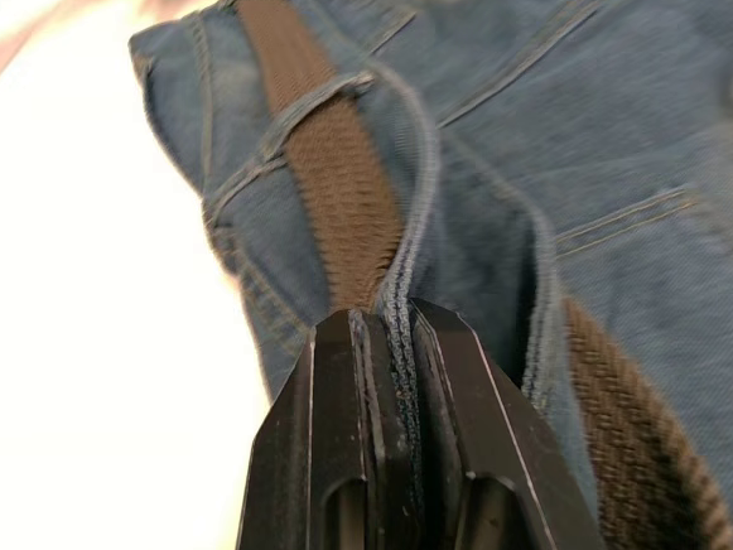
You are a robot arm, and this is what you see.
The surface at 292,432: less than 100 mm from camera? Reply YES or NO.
YES.
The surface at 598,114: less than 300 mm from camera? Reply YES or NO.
YES.
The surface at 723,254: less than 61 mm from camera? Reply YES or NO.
NO.
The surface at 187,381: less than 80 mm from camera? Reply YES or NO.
NO.
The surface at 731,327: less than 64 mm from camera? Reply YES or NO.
NO.
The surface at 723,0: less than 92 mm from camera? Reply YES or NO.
NO.
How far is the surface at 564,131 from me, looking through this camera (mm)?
179 mm.
